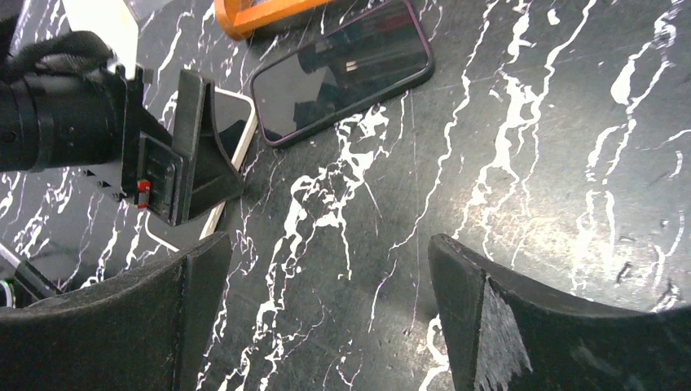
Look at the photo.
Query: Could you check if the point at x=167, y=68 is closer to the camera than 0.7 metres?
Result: yes
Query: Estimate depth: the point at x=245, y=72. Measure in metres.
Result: About 0.332 metres from the camera.
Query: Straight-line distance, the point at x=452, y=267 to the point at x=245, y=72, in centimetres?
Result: It comes to 28.9 centimetres.
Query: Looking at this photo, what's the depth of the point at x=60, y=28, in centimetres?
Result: 47.9 centimetres from the camera.
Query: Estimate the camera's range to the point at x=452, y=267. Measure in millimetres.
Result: Looks like 116 millimetres.
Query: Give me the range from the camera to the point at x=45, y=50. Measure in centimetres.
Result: 19.9 centimetres.
